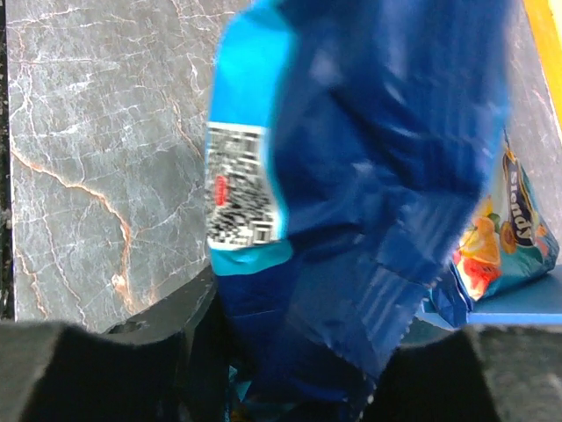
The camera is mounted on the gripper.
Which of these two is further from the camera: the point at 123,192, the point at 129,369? The point at 123,192.
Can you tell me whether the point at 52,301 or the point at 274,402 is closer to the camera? The point at 274,402.
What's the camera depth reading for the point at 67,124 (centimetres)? 18.8 cm.
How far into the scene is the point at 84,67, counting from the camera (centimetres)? 19.9 cm.
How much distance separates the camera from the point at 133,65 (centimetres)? 21.5 cm.
